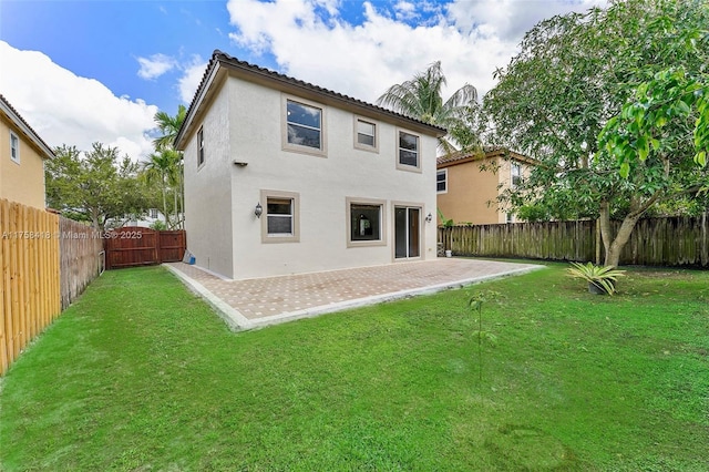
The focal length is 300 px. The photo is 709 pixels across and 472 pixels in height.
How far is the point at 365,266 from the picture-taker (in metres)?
11.1

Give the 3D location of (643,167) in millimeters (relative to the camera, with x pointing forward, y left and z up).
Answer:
(6855, -6638, 1567)

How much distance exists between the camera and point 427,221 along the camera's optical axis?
1326 cm

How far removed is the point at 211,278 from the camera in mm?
8945

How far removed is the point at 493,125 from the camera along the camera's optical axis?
1001 cm

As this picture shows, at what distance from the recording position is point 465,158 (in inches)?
713

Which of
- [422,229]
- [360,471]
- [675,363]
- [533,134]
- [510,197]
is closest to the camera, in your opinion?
[360,471]

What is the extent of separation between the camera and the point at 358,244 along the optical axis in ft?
36.0

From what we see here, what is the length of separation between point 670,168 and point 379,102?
658 inches

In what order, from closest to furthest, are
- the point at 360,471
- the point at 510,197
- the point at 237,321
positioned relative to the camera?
1. the point at 360,471
2. the point at 237,321
3. the point at 510,197

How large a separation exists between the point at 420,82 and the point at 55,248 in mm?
21096

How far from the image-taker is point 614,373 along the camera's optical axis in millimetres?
3053

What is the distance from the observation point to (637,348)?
3.67 meters

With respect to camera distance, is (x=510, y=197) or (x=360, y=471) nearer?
(x=360, y=471)

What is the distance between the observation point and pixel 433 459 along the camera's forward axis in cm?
196

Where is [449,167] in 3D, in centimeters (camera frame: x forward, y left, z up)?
(1956, -622, 447)

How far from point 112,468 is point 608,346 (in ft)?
16.8

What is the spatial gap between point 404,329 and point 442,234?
13.5 m

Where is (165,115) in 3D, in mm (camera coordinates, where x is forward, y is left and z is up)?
(20328, 12884, 8199)

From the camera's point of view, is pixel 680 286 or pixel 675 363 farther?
pixel 680 286

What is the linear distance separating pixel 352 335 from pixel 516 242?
12.9 meters

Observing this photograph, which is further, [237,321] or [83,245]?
[83,245]

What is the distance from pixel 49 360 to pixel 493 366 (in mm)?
5141
